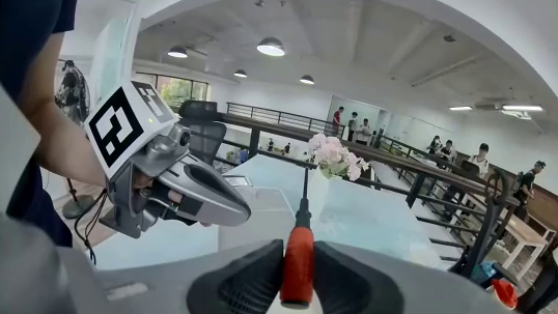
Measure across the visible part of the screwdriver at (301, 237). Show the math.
True size ≈ 1.9 cm
Opposite edges: (288, 237), (313, 238)
Apparent size = √((313 - 288)² + (238 - 237)²) = 25 px
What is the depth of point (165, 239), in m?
0.320
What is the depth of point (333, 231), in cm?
52.9
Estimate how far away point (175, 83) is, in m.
4.475
